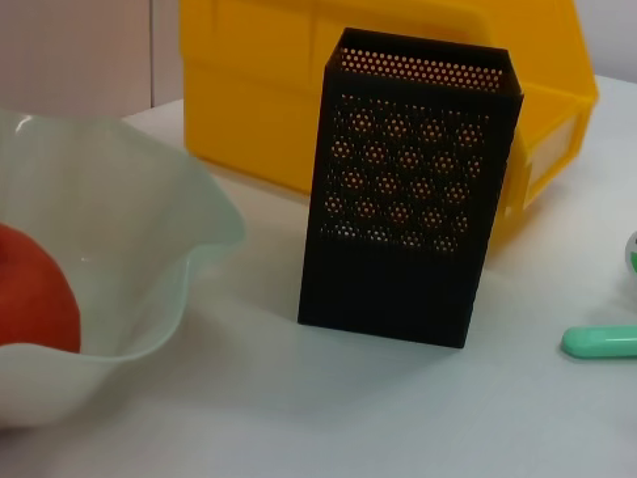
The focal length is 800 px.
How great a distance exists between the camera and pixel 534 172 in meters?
0.401

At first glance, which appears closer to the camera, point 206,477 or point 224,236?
point 206,477

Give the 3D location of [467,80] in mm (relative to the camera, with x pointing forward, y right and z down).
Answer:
(344, 64, -68)

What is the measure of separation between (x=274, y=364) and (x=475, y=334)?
0.299 feet

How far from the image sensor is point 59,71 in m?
0.482

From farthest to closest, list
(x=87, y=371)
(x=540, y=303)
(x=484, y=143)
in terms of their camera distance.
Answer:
(x=540, y=303)
(x=484, y=143)
(x=87, y=371)

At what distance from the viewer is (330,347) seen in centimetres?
32.5

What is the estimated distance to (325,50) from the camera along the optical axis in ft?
1.319

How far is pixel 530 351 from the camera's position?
0.336 meters

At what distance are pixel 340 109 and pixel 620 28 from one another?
0.585 meters

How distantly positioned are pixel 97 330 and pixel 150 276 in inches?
1.22

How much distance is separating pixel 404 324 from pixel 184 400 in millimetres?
96

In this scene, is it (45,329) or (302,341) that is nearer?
(45,329)

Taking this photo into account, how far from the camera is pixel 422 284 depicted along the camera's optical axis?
12.56 inches

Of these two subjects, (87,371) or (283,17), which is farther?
(283,17)

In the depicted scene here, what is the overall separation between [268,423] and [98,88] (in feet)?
1.009

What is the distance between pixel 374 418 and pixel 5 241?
0.464 ft

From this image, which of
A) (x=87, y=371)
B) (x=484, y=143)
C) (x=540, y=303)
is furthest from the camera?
(x=540, y=303)

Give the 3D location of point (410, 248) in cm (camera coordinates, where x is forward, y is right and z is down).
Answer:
(31.3, 3.6, 0.4)

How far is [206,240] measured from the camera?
0.994 ft

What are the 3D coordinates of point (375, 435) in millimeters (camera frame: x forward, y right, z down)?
(280, 20, 70)

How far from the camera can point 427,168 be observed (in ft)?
0.975

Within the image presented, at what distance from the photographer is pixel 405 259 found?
315 mm
